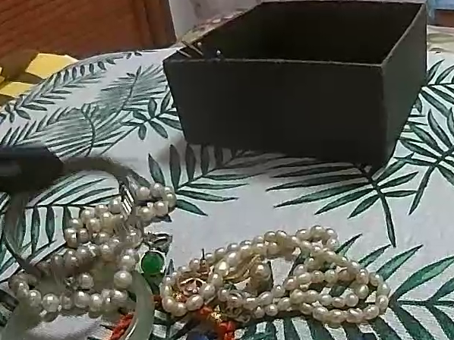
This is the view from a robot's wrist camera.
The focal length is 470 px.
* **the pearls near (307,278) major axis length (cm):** 8.3
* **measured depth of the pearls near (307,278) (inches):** 7.0
